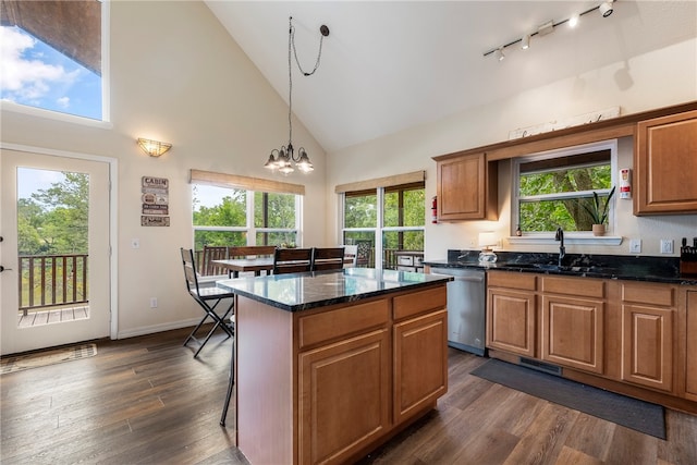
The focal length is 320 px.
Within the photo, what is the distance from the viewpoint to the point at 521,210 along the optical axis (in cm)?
350

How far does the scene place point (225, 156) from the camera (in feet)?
14.6

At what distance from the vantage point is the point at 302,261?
267 centimetres

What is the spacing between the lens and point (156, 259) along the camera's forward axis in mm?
3871

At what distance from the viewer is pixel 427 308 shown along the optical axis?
78.6 inches

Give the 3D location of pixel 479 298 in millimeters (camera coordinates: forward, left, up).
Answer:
(3125, -1276, -646)

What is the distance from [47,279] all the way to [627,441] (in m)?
4.88

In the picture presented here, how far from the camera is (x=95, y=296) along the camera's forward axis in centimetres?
348

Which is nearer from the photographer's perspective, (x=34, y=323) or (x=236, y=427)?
(x=236, y=427)

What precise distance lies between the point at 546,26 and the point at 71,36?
4728 mm

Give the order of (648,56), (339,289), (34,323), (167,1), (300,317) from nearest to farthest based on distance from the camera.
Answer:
(300,317), (339,289), (648,56), (34,323), (167,1)

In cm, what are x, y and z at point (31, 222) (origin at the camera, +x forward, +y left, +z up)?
(316, 312, 10)

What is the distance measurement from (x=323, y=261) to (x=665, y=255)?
278 cm

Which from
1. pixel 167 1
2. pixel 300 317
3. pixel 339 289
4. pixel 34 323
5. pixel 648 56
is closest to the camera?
pixel 300 317

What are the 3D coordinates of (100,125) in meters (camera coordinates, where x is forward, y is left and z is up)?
(3.49, 2.69, 1.16)

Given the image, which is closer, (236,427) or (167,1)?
(236,427)

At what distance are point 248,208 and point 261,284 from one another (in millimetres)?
3193

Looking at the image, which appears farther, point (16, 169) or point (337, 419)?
point (16, 169)

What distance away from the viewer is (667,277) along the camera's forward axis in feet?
7.34

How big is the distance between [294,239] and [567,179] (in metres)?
3.84

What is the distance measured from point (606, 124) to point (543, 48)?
0.91 m

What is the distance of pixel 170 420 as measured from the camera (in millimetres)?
2031

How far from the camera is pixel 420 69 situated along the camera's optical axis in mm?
3631
